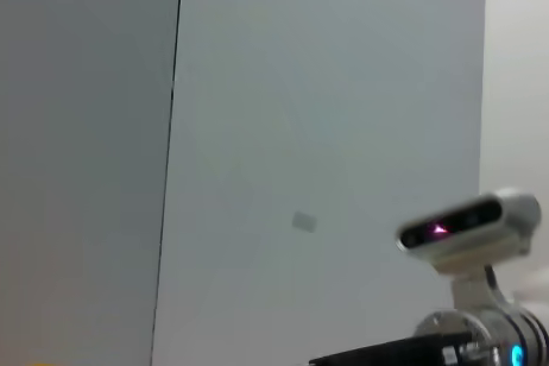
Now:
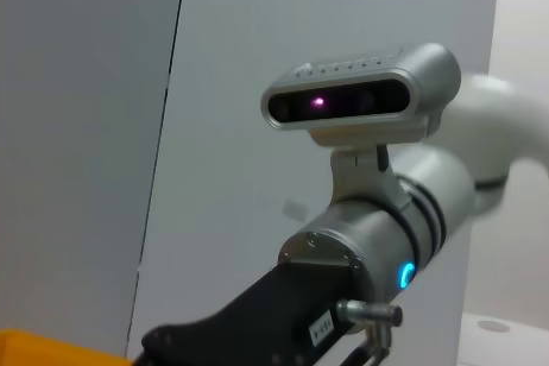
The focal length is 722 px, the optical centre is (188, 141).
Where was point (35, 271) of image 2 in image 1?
[57, 302]
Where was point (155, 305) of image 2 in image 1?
[176, 322]
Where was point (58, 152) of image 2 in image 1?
[72, 184]
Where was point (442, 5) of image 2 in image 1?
[436, 10]
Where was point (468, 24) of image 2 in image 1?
[463, 27]
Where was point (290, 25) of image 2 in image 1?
[288, 39]
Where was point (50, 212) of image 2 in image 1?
[68, 243]
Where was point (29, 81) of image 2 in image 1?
[38, 120]
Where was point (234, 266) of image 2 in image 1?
[251, 279]
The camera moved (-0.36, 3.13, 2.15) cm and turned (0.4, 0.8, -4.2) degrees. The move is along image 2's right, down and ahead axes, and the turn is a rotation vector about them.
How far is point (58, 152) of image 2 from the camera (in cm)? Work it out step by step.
Match in image 1: (72, 184)
Lens distortion: small
Without the rotation = (72, 184) rotated by (-0.4, -0.8, 4.2) degrees = (59, 180)
Parallax in y = 180 - 152 = 28 px
Pixels from centre = 180 - 141 = 39 px
Depth = (focal length * move down - pixels from centre * move ahead) / parallax = (722 * 3.13 - 39 * 2.15) / 28 = (2259.86 - 83.85) / 28 = 2176.01 / 28 = 77.7 cm
